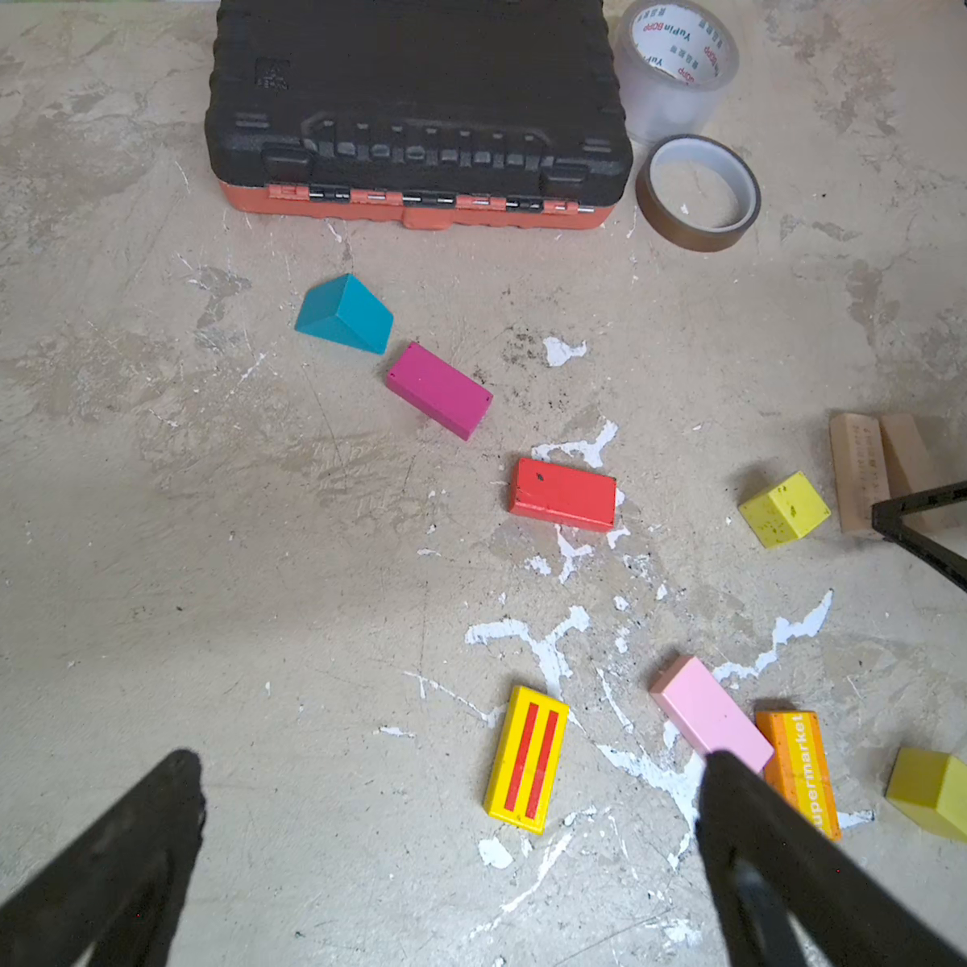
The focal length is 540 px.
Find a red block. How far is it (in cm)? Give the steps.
Position in the image: (559, 495)
Edges: (513, 484), (615, 506)
Size in pixels = √((615 - 513)² + (506 - 484)²) = 104 px
Actual size ≈ 6.1 cm
Depth = focal length × actual size / size in pixels = 540 × 6.1 / 104 = 31.7 cm
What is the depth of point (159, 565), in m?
0.29
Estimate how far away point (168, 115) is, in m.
0.38
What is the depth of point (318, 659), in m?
0.28
